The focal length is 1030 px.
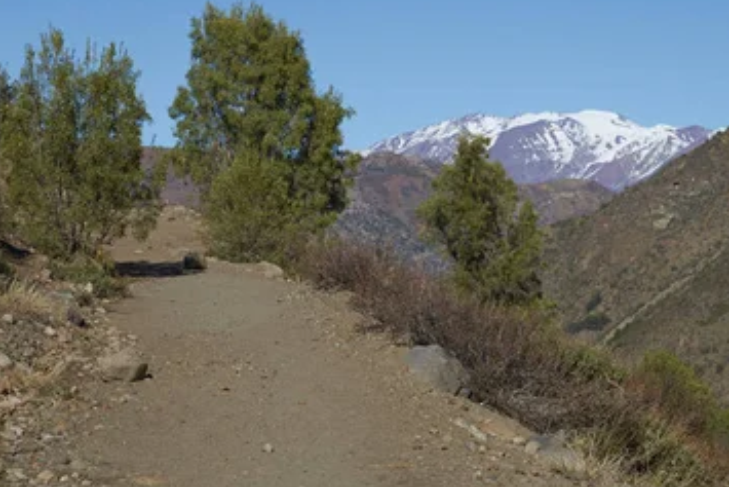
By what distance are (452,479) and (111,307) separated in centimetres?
917

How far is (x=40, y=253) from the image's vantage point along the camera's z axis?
65.6 ft

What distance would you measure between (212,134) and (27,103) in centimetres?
1520

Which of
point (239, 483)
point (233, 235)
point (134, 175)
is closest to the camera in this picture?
point (239, 483)

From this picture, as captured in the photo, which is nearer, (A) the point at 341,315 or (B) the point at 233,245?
(A) the point at 341,315

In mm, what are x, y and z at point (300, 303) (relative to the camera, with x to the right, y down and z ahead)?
(-1026, 963, 16687)

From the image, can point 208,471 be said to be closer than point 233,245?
Yes

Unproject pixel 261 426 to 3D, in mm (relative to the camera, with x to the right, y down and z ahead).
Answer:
(-946, 1689, 9565)

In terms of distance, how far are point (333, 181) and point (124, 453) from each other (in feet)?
82.3

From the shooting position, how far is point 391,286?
15.0 meters

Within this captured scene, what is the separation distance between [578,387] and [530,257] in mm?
17751

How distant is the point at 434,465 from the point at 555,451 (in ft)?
4.75

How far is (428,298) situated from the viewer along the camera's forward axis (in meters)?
13.3

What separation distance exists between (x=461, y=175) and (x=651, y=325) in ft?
161

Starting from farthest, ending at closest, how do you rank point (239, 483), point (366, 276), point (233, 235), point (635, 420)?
point (233, 235) > point (366, 276) > point (635, 420) > point (239, 483)

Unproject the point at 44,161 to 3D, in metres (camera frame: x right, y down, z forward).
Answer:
(-5.90, -1.52, 19.14)

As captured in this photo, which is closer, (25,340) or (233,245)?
(25,340)

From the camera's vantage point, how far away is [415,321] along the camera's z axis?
12.9m

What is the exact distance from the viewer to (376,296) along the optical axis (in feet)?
47.8

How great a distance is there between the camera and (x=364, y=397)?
10776mm

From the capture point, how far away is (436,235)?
29.7 m

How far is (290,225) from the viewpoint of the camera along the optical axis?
27.1 metres

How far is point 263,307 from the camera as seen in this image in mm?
16493
